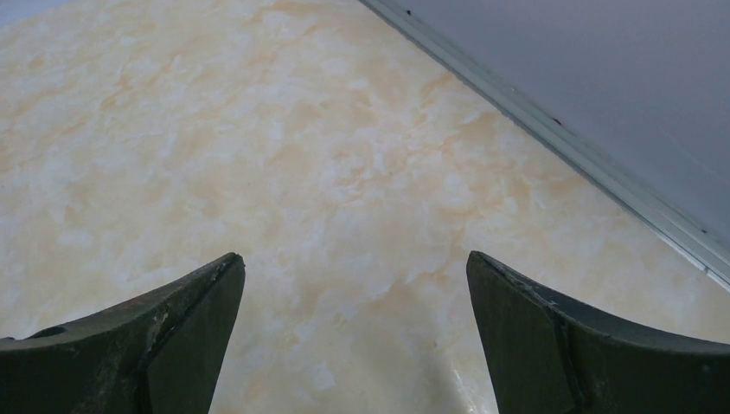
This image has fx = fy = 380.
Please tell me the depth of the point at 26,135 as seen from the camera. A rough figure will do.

Around 30 centimeters.

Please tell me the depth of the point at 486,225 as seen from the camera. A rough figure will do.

Around 23 centimeters.

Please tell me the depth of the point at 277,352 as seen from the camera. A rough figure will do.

Around 20 centimeters.

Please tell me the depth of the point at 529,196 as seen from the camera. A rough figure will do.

Around 24 centimeters.

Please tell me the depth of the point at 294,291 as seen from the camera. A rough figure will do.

Around 22 centimeters.

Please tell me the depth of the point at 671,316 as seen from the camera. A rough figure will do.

Around 20 centimeters.

